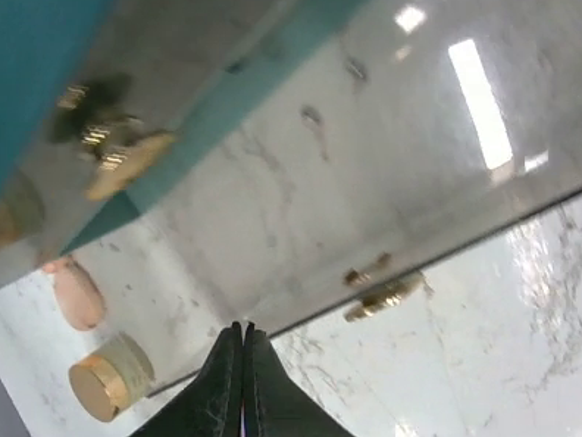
Give me the depth of point (287, 19). Roughly is fine. 284 mm
Length of the straight line joining point (113, 272) and point (448, 40)? Roughly is fine. 308 mm
Let me know whether point (448, 40) is farther from the camera than 100 mm. (yes/no) yes
Quick one: depth of point (294, 164)? Roughly is fine. 312 mm
Taking depth into account, what's the distance between point (313, 242) and point (294, 164)? Roughly is fine. 45 mm
how far away is point (313, 242) from the camera in this shot
Roughly is fine. 325 mm
I need the actual distance from point (522, 224) to point (234, 78), not the on-screen one. Roughly is fine. 162 mm
In this picture, how far from the camera is point (234, 78)? Roughly is fine. 313 mm
